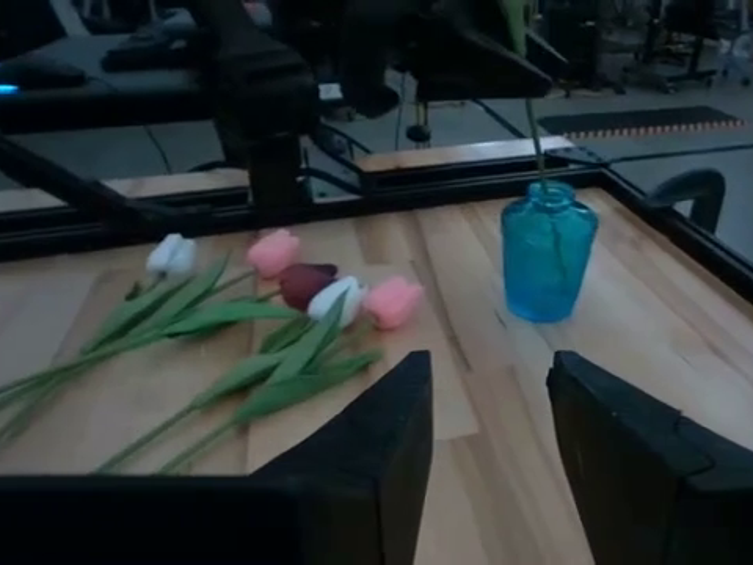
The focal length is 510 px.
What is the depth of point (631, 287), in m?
0.428
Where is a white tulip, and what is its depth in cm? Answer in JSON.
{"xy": [347, 284], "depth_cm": 37.5}
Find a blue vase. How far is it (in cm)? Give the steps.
Pixel: (546, 222)
Endpoints: (549, 181), (549, 320)
Span in pixels = 320 − 181 = 139 px
Real span ≈ 10.4 cm
Depth = focal length × real span ÷ span in pixels = 510 × 10.4 ÷ 139 = 38.2 cm
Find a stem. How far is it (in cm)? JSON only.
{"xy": [127, 452], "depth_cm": 28.9}
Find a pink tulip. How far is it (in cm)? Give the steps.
Pixel: (392, 297)
Endpoints: (372, 317), (418, 285)
Span in pixels = √((418 − 372)² + (317 − 285)²) = 56 px
Real span ≈ 4.3 cm
Depth = focal length × real span ÷ span in pixels = 510 × 4.3 ÷ 56 = 39.2 cm
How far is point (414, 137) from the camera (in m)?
1.283
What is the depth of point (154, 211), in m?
0.491
